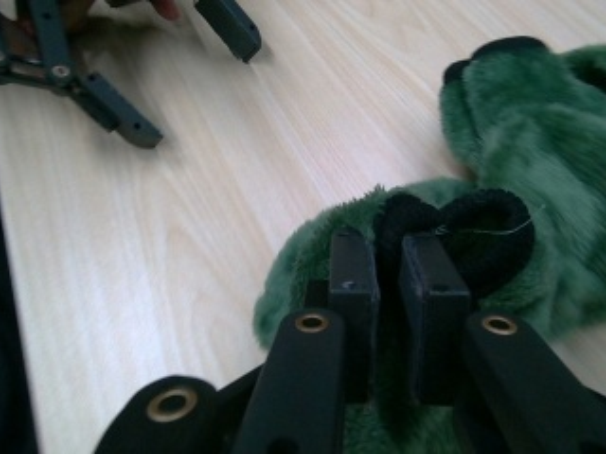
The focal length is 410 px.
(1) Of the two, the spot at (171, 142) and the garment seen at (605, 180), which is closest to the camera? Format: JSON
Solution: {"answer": "garment seen at (605, 180)"}
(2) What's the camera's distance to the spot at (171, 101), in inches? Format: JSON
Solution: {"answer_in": 9.6}
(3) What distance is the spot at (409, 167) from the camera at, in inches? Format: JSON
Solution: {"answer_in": 8.1}
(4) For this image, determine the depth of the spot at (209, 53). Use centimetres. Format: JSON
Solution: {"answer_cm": 26.4}
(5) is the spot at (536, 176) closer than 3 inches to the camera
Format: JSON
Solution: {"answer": false}
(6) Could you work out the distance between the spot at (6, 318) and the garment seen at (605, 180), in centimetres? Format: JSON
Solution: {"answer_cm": 32.0}
